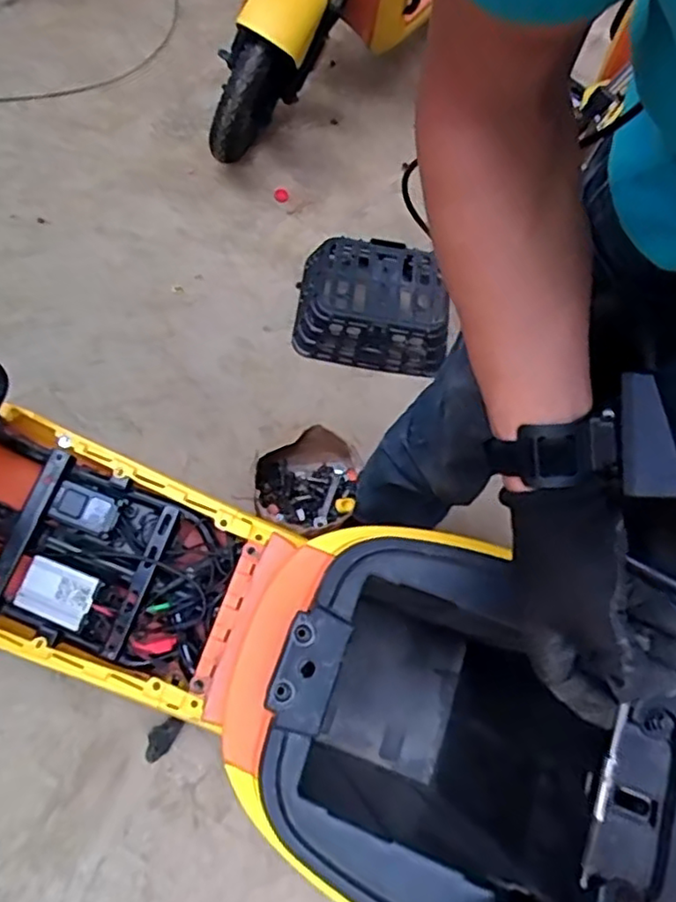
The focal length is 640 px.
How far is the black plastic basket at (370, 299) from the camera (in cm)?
131.0
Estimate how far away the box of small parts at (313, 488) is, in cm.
113.8
